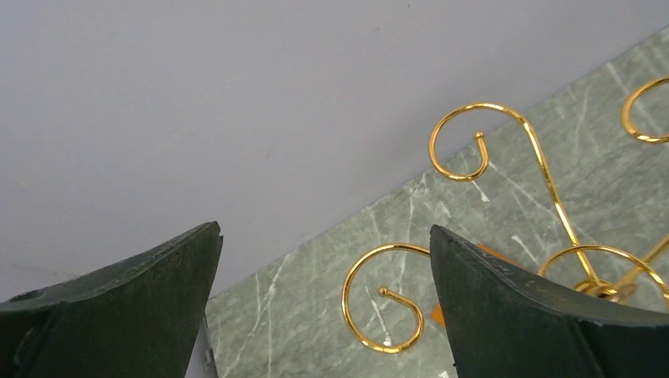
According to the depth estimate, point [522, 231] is 500 mm from the camera.
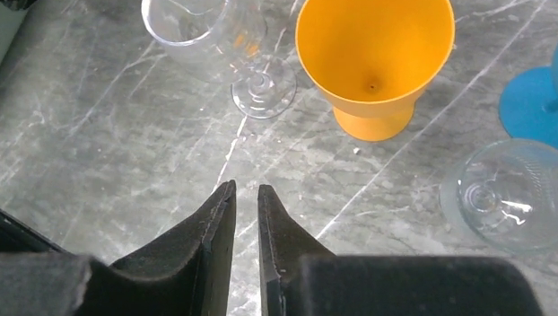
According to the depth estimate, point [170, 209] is 405 mm from the camera.
